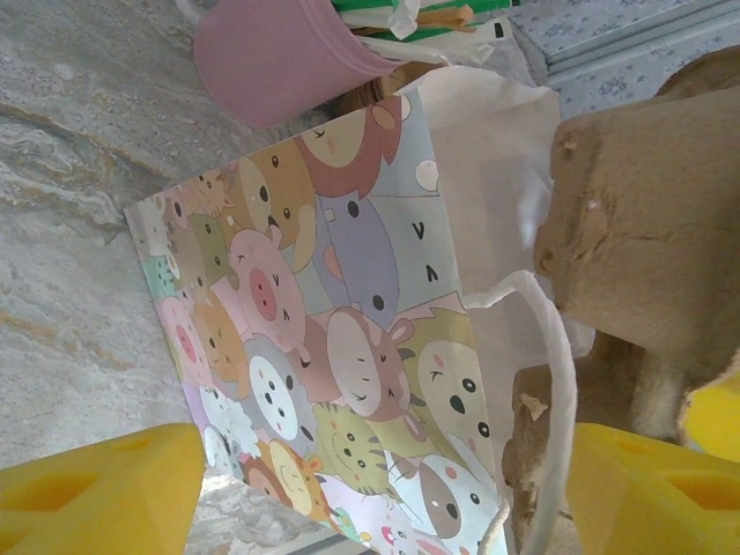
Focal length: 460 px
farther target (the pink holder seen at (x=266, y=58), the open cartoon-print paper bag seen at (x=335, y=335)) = pink holder
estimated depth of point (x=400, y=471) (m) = 0.193
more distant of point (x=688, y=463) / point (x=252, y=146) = point (x=252, y=146)
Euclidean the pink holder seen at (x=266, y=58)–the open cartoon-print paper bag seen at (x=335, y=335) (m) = 0.223
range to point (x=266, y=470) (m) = 0.285
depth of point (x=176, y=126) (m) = 0.351
